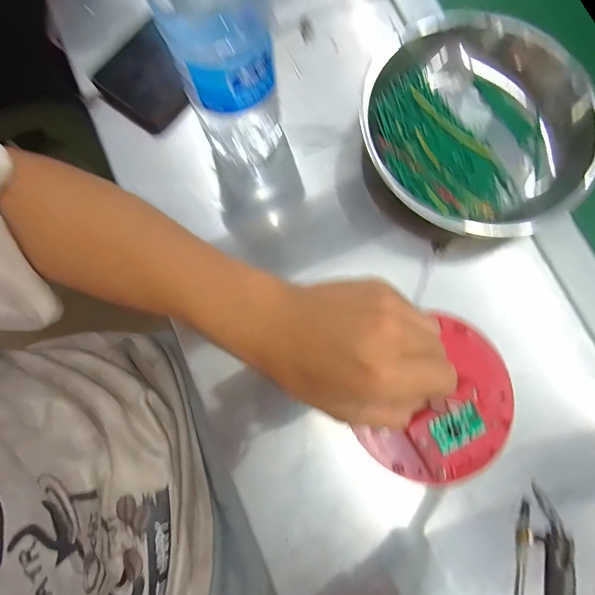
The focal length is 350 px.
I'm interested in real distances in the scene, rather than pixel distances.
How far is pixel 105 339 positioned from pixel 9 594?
0.786 feet

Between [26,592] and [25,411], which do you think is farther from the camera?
[25,411]

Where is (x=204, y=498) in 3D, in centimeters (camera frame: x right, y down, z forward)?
(-9.0, 19.7, 35.2)

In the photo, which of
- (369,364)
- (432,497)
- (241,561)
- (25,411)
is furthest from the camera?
(241,561)

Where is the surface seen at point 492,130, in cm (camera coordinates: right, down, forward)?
(17.2, -14.6, 30.3)

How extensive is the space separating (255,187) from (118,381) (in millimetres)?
221

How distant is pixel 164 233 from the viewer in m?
0.252

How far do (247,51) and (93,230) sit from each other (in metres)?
0.154

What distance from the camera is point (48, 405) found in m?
0.284

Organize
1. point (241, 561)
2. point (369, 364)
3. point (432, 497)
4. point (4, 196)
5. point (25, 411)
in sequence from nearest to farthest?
point (369, 364), point (4, 196), point (25, 411), point (432, 497), point (241, 561)

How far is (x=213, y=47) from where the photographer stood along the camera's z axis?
0.629 ft

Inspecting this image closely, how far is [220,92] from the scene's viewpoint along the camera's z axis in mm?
219

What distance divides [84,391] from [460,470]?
32.0cm

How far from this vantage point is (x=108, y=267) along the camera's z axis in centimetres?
24.7

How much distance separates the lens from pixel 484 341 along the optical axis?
0.266 m

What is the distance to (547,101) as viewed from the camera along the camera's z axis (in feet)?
0.895

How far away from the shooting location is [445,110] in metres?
0.299

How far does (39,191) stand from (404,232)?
0.314 meters

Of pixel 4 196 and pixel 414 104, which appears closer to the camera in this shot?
pixel 4 196

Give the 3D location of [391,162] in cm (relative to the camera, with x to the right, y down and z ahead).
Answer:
(7.9, -11.3, 29.1)

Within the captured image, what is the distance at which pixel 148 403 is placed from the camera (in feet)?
1.104

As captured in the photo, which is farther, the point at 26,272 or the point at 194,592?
the point at 194,592
